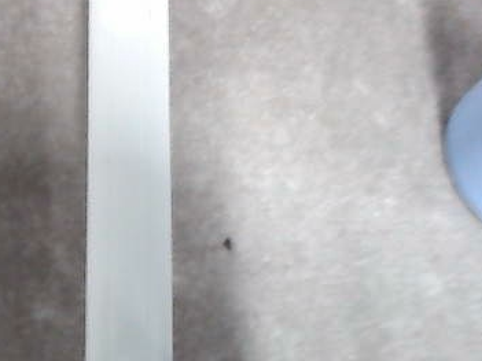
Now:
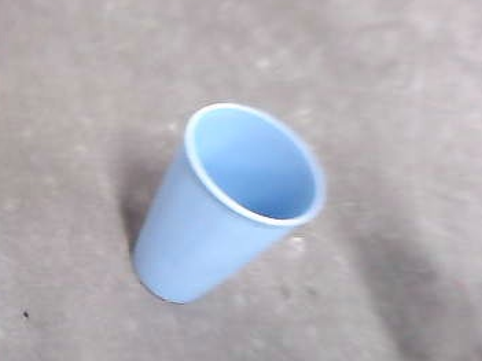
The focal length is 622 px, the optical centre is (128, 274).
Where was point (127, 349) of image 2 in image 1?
[420, 335]
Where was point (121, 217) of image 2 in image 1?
[428, 47]
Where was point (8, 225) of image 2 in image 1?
[210, 49]
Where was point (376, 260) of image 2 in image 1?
out of view
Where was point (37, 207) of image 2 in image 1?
[269, 14]
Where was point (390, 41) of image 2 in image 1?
out of view
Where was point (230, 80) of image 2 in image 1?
out of view
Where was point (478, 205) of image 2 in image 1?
out of view
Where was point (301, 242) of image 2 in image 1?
out of view
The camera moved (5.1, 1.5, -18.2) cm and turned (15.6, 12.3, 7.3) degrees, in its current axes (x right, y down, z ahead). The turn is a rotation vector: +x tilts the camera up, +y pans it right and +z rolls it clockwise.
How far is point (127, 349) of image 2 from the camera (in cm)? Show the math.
Same point in image 1: (420, 335)
Lens distortion: small
Corrected for the turn = (420, 335) rotated by (-15.6, -12.3, -7.3) degrees = (297, 474)
Parallax in x = 297 − 127 = 170 px
Pixels from centre = 297 − 128 = 169 px
Depth = (focal length × move right − pixels from centre × move ahead) ÷ parallax = (622 × 5.1 − 169 × (-18.2)) ÷ 170 = (3172.2 − (-3075.8)) ÷ 170 = 6248 ÷ 170 = 36.8 cm
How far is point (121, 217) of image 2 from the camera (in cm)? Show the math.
Same point in image 1: (428, 47)
Lens distortion: small
Corrected for the turn = (428, 47) rotated by (-15.6, -12.3, -7.3) degrees = (247, 211)
Parallax in x = 247 − 121 = 126 px
Pixels from centre = 247 − 128 = 119 px
Depth = (focal length × move right − pixels from centre × move ahead) ÷ parallax = (622 × 5.1 − 119 × (-18.2)) ÷ 126 = (3172.2 − (-2165.8)) ÷ 126 = 5338 ÷ 126 = 42.4 cm
